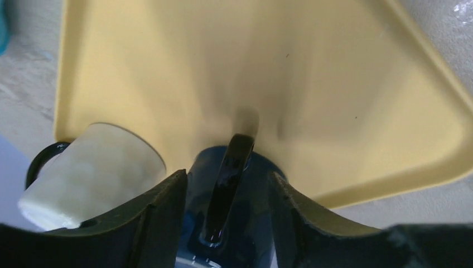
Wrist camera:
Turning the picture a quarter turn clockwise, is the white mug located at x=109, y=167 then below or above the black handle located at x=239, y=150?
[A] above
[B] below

A

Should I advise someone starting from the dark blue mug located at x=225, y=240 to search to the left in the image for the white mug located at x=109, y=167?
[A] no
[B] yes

B

